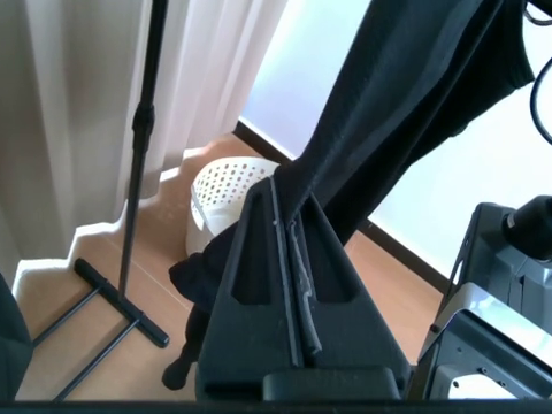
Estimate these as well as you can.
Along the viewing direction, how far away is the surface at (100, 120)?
Maybe 86.7 cm.
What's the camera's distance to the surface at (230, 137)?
Looks like 183.1 cm.
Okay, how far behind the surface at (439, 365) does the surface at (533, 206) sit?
Around 11.6 cm deeper.
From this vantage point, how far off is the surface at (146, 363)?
Its depth is about 111.0 cm.
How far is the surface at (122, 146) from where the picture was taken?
Close to 101.5 cm.
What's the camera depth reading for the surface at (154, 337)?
It's about 115.0 cm away.
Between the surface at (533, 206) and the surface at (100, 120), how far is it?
Straight line: 88.3 cm.
